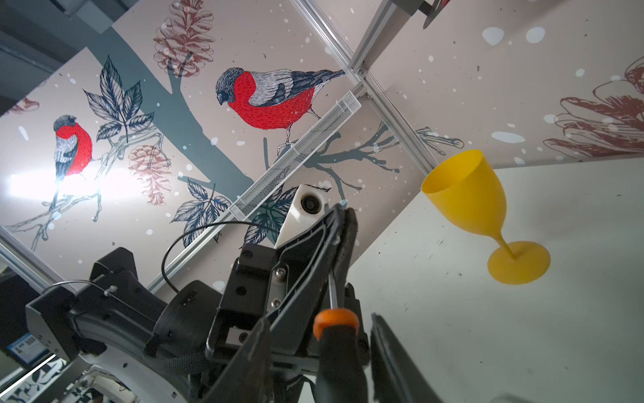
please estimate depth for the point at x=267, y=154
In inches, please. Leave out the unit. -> 27.8
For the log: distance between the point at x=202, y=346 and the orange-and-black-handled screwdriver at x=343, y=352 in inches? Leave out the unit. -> 6.3
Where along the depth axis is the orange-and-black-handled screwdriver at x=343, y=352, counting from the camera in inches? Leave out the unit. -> 3.2
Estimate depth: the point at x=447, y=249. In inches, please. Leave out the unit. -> 17.6
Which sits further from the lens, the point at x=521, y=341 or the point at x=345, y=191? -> point at x=345, y=191
